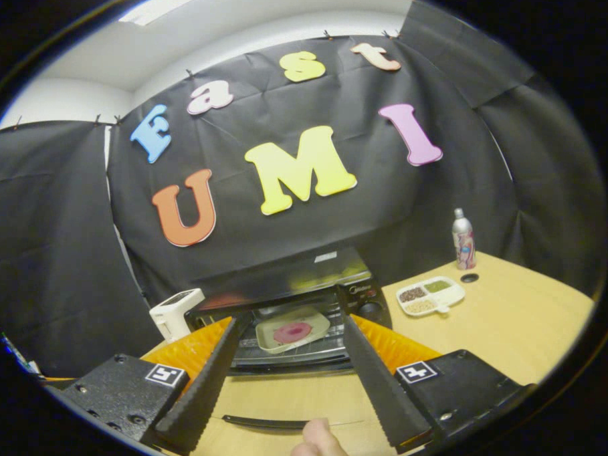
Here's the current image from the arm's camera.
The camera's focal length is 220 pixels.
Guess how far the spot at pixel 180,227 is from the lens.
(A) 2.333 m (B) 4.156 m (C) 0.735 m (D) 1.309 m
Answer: C
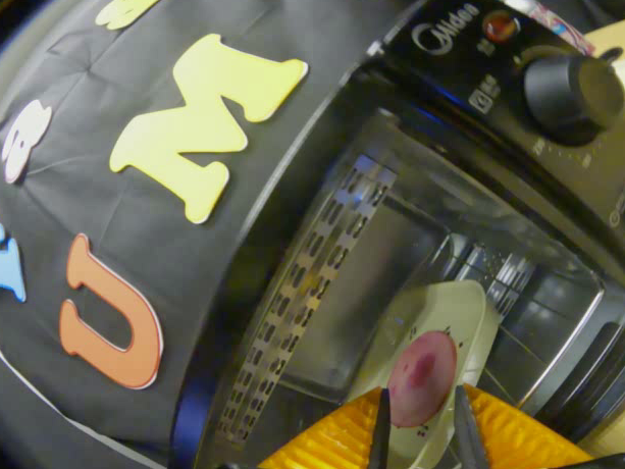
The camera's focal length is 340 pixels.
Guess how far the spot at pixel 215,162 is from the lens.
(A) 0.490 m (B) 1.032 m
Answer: A
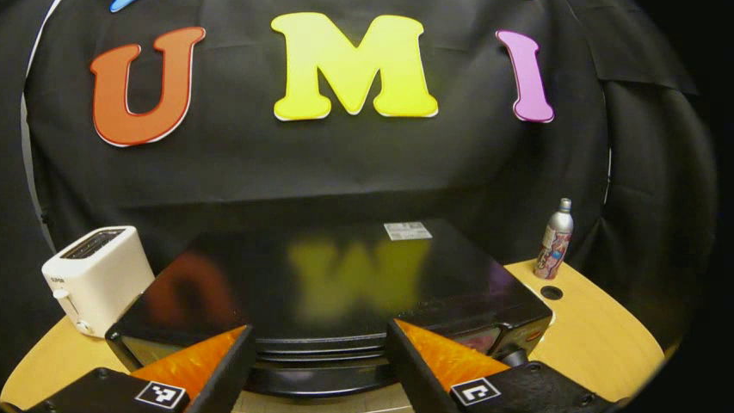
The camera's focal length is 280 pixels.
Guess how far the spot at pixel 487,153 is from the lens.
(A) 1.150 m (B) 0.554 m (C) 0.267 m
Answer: B
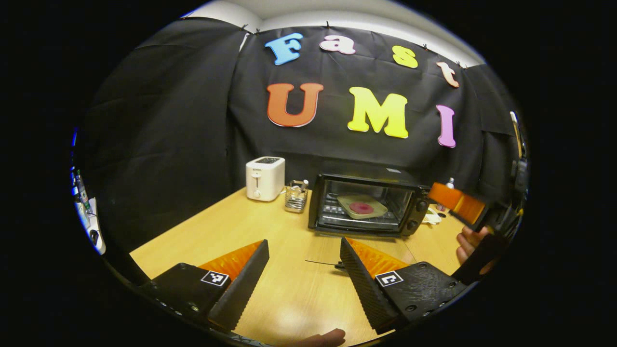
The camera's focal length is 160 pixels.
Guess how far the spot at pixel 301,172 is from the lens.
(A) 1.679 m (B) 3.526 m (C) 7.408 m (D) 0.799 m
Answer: D
